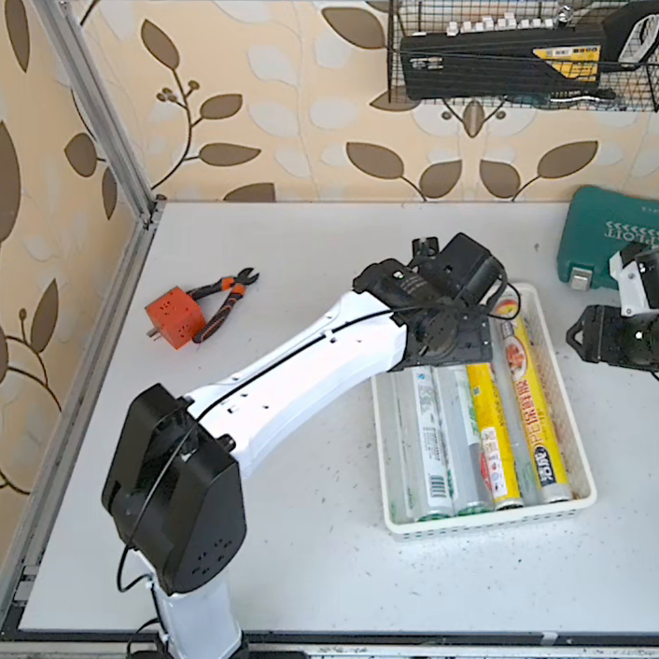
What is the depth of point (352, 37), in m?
1.011
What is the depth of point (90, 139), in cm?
111.0
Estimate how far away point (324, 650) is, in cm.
78.4
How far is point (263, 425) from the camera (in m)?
0.482
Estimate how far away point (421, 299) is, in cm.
58.7
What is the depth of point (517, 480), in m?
0.837
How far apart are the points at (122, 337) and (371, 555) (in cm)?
51.9
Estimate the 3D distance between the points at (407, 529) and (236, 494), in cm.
41.8
